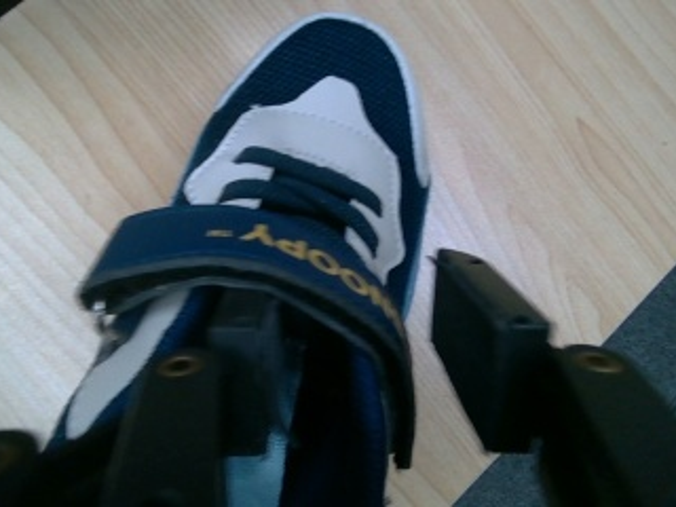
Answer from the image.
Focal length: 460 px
Please compare the tabletop at x=489, y=182 and point x=51, y=102 and say which is nearer to the camera.
Answer:
point x=51, y=102
How far is point x=486, y=132 from where the picture was taken?
Answer:
20.3 centimeters
depth check: point x=552, y=258 beyond point x=313, y=301? Reply YES or NO.
Answer:
YES
